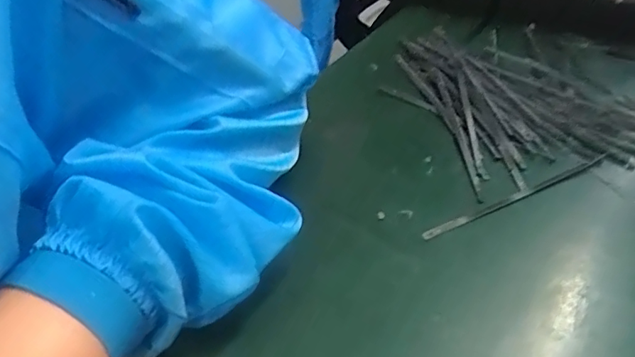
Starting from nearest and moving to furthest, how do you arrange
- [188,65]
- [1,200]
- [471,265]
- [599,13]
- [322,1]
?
[1,200] < [188,65] < [471,265] < [599,13] < [322,1]

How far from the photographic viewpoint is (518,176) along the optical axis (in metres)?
0.32

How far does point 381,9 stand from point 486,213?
22.70 inches

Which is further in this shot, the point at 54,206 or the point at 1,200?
the point at 54,206

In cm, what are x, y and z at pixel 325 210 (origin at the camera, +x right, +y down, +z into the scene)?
(0.5, 1.8, 31.4)

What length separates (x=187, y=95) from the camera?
0.25 meters

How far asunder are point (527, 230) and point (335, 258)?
10.4cm

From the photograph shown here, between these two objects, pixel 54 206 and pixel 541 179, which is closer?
pixel 54 206

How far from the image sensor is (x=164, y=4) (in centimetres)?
22.7

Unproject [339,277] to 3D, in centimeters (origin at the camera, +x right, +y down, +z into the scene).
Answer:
(1.1, 5.0, 27.7)

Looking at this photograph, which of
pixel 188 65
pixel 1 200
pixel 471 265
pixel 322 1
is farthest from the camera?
pixel 322 1

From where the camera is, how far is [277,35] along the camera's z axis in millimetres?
290

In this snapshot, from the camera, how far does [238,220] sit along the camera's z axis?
233mm

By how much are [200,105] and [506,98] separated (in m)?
0.22

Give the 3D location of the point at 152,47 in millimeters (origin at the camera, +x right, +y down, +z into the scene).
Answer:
(-69, -55, 230)

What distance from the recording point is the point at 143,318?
222mm

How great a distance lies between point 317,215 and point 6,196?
167mm

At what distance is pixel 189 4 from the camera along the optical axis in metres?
0.24

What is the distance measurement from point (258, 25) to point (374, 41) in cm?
19.9

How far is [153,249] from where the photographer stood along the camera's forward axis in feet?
0.68

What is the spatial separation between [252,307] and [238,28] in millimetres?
132

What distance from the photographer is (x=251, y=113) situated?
266 mm

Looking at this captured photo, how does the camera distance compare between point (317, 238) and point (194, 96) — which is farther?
point (317, 238)
